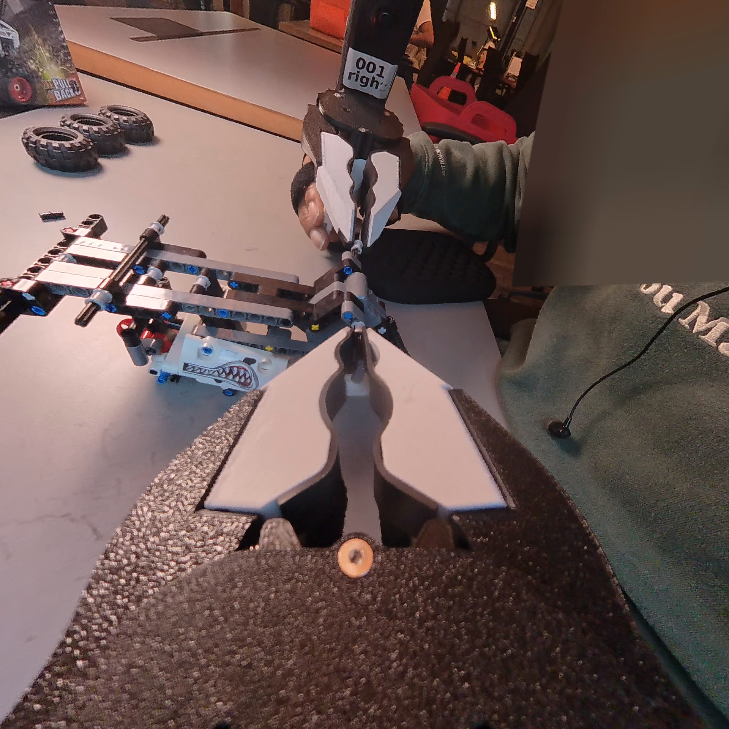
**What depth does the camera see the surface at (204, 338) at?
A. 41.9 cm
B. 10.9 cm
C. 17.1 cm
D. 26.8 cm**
C

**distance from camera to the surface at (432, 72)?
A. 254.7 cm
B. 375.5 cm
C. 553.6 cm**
A

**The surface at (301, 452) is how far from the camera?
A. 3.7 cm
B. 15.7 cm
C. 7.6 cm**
C

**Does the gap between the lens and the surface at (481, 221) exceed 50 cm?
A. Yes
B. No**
B

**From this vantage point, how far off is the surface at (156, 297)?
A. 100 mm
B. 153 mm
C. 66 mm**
B

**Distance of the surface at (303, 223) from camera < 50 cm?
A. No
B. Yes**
B

